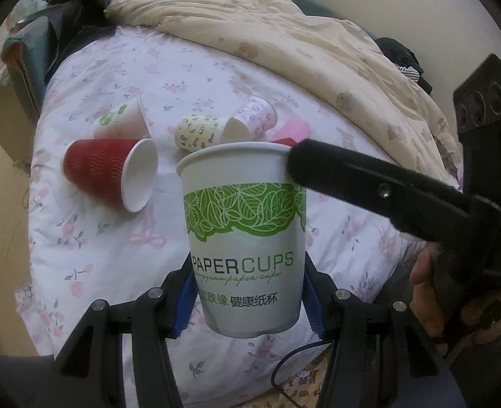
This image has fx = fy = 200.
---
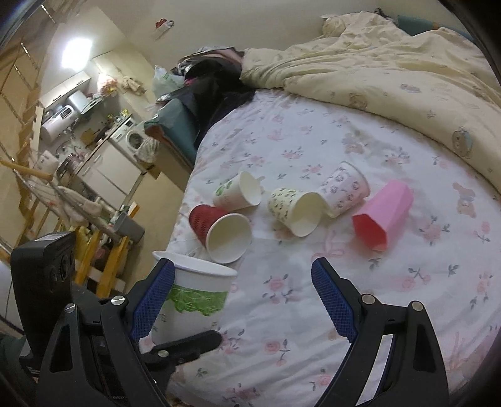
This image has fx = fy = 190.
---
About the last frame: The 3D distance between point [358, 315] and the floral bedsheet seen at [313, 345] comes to 176 millimetres.
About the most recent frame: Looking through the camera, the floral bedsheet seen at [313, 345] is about 182 millimetres away.
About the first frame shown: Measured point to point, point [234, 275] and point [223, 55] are 574 millimetres apart.
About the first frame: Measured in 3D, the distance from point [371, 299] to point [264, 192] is 299 millimetres.
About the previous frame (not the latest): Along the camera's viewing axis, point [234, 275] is 77 millimetres out.
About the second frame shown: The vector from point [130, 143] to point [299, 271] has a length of 2967 millimetres.
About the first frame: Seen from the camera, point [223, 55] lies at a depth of 446 millimetres.
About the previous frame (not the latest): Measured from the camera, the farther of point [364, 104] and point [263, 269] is point [364, 104].
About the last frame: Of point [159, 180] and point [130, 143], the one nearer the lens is point [159, 180].
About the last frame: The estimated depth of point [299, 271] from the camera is 262 millimetres.
